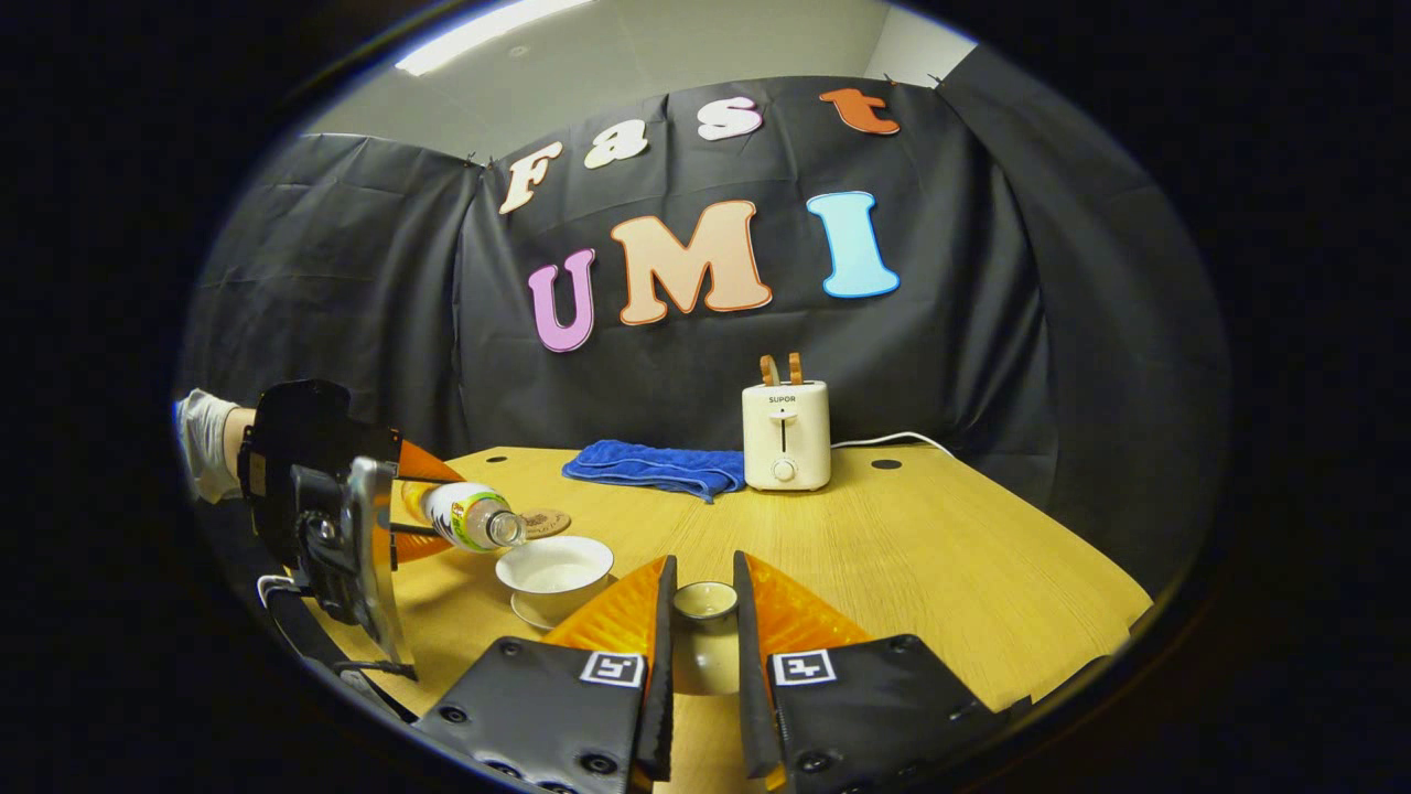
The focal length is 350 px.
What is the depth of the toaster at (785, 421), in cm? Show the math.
True span ≈ 12.5 cm
Edge pixels: (744, 424), (829, 419)
Span in pixels = √((829 - 744)² + (424 - 419)²) = 85 px
Depth = focal length · true span / span in pixels = 350 · 12.5 / 85 = 51.5 cm
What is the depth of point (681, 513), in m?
0.45
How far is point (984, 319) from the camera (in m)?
0.54
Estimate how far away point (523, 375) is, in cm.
105.2
